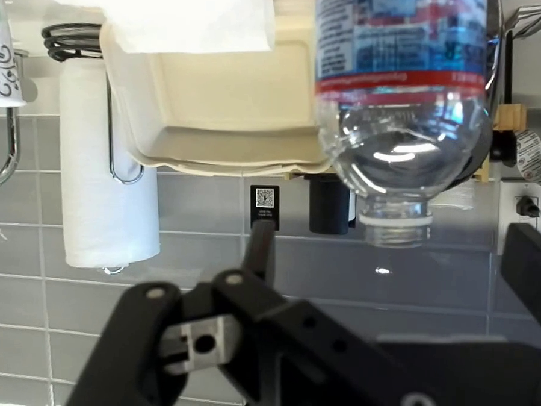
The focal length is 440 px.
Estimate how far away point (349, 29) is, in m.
0.150
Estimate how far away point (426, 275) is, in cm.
67.9
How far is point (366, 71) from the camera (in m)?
0.146
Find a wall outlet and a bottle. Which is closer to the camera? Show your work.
Wall outlet: at (516, 190), depth ≈ 63.3 cm
Bottle: at (401, 19), depth ≈ 13.9 cm
Depths: 13.9 < 63.3
Answer: bottle
